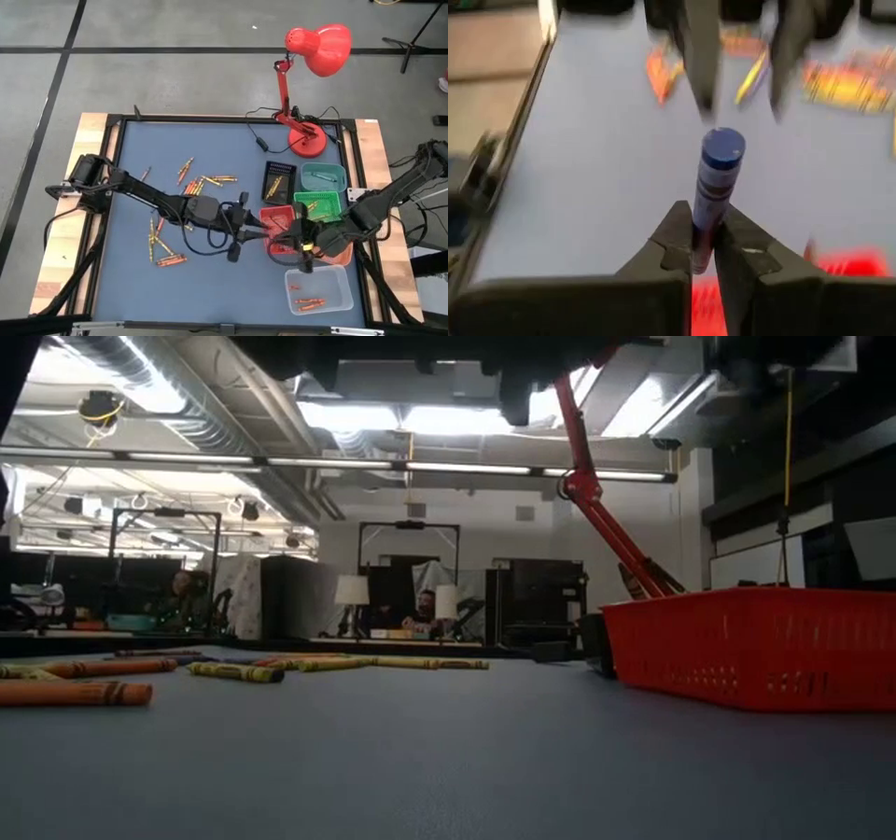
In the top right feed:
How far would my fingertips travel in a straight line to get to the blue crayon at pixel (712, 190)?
About 1.5 inches straight-line.
